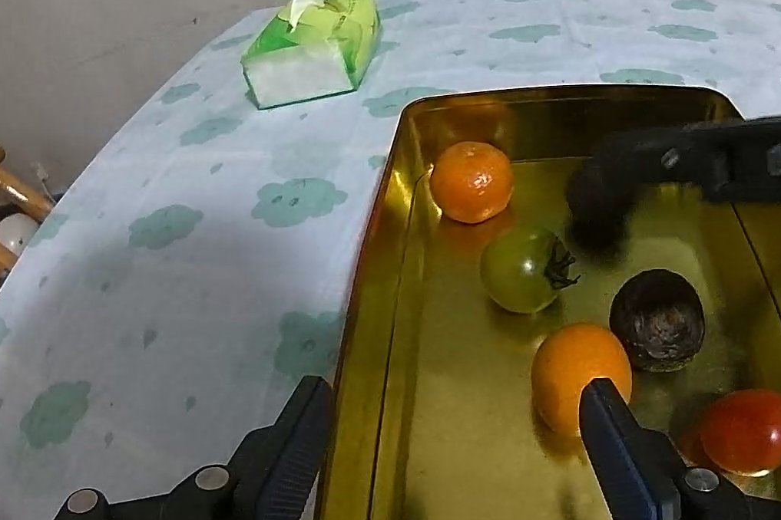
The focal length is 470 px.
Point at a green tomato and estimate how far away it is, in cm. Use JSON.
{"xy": [520, 271], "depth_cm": 18.2}
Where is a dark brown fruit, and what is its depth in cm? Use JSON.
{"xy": [656, 321], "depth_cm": 16.2}
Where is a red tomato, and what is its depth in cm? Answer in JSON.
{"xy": [746, 430], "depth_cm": 12.7}
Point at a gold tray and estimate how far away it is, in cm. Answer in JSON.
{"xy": [376, 356], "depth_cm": 17.2}
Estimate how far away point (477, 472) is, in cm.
15.7
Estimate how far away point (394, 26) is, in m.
0.457
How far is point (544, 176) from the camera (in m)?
0.255
